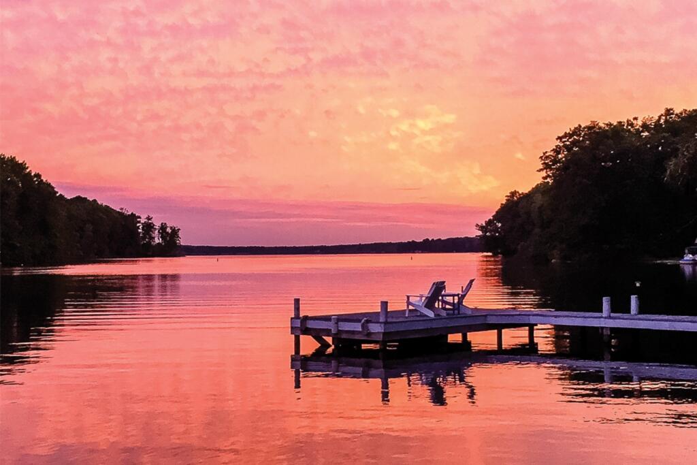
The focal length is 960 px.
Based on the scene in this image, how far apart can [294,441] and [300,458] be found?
1.16 metres

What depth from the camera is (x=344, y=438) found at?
1551cm

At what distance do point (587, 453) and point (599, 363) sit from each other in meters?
10.7

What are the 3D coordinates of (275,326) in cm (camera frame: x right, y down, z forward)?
(-278, 357, 3647)

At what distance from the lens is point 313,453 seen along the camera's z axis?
47.5ft

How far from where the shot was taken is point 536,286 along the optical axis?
66000 millimetres

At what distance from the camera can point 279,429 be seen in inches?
640

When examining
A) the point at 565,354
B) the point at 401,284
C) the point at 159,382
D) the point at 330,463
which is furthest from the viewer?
the point at 401,284

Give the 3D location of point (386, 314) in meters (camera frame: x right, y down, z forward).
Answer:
(1.03, 2.26, 26.25)

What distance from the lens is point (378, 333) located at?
1017 inches

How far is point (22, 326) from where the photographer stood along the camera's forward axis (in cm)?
3734

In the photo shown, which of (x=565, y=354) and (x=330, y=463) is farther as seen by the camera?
(x=565, y=354)

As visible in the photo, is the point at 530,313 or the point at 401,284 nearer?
the point at 530,313

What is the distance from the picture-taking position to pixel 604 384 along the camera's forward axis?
2094cm

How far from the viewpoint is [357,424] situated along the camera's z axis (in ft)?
54.5

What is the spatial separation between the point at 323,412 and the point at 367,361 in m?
7.72

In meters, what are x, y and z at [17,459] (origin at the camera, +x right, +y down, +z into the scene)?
(-4.94, 3.39, 14.31)

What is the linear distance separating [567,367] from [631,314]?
14.7 ft

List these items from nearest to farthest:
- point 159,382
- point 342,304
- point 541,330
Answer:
1. point 159,382
2. point 541,330
3. point 342,304

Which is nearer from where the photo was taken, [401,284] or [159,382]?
[159,382]

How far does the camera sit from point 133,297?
58281 millimetres

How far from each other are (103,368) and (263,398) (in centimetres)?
674

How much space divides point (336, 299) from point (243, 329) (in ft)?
64.4
